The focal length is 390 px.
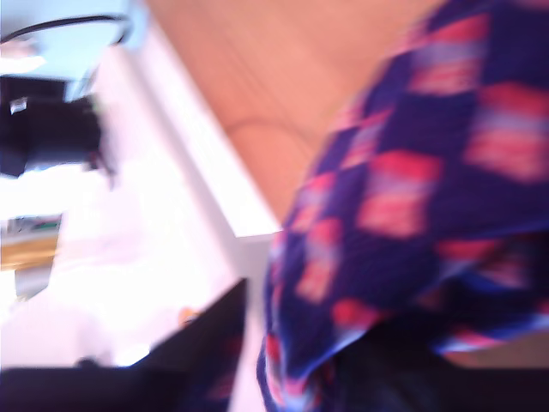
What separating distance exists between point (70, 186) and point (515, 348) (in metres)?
0.50

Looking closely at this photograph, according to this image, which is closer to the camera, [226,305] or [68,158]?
[226,305]

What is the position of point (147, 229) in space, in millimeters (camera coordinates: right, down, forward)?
(-110, 18, 324)

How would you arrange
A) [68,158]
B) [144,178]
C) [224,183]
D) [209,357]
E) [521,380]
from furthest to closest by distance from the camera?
[68,158] > [144,178] > [224,183] > [209,357] > [521,380]

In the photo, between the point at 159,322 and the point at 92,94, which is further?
the point at 92,94

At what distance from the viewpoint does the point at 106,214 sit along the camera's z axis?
0.40 meters

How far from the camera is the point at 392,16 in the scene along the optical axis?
15.3 centimetres

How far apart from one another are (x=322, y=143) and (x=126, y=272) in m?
0.27

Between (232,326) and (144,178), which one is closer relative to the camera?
(232,326)

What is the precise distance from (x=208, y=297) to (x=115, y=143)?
7.58 inches

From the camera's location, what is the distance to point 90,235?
1.481 ft

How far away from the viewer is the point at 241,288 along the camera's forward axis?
11.9 cm

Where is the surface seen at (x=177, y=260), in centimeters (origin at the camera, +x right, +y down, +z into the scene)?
(-7.5, 3.8, 28.6)

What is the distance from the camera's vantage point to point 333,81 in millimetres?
178

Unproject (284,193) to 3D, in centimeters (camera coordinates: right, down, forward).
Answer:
(0.2, -0.8, 21.0)

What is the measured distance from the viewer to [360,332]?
0.09m

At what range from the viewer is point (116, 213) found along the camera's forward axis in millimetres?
380

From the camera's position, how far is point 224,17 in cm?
23.8

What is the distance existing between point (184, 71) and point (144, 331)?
229 mm

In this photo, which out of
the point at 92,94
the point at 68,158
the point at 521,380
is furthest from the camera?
the point at 92,94

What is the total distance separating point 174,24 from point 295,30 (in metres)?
0.14

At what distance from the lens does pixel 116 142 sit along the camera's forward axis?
14.25 inches
